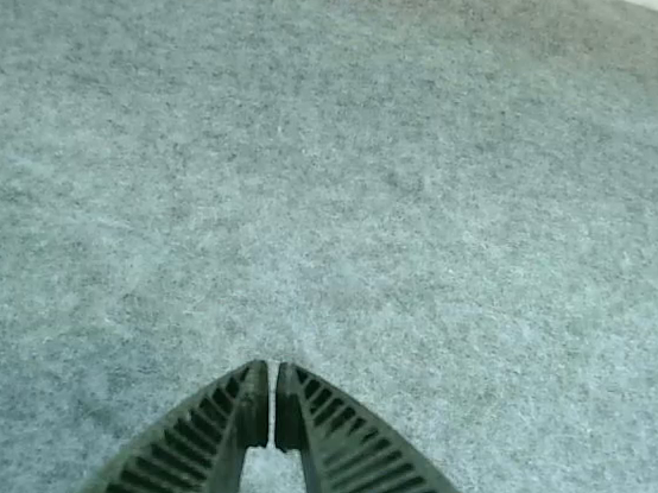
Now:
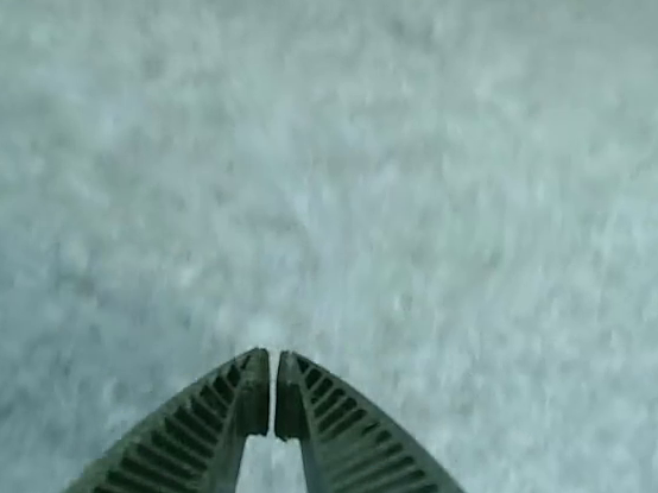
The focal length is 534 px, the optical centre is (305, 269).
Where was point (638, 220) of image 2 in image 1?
[623, 362]
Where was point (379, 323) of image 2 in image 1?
hidden
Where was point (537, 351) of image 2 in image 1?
[537, 492]
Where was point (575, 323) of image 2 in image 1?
[572, 464]
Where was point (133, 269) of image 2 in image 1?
[149, 400]
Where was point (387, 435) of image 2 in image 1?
on the gripper
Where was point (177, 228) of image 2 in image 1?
[193, 361]
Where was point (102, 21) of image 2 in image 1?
[137, 172]
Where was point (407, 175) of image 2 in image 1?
[407, 314]
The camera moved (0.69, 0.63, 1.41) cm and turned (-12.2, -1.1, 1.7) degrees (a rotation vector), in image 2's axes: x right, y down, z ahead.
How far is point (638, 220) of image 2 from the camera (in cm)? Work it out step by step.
Match in image 1: (623, 362)
Lens distortion: small
Without the rotation = (623, 362) rotated by (12.2, 1.1, -1.7) degrees = (634, 238)
Shift in y = 238 − 220 = 18 px
Pixels from centre = 238 − 269 = -31 px
Depth = (focal length × move down − pixels from centre × move ahead) / shift = (534 × 0.63 − (-31) × 1.41) / 18 = (336.42 − (-43.71)) / 18 = 380.13 / 18 = 21.1 cm
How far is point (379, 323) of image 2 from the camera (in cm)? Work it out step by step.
Match in image 1: hidden, so can't triangulate
Depth ≈ 17.8 cm
